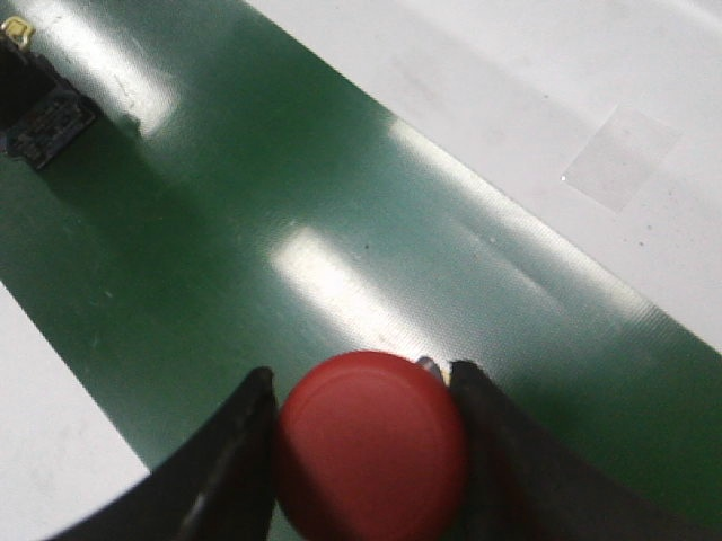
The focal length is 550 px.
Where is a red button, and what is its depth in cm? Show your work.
Location: (369, 453)
Edge pixels: (275, 446), (465, 446)
Size in pixels = 465 - 275 = 190 px
Real size ≈ 3.4 cm
Depth = focal length · real size / size in pixels = 550 · 3.4 / 190 = 9.8 cm
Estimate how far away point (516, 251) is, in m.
0.18
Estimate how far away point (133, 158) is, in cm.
21.9
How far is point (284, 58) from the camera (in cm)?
21.8
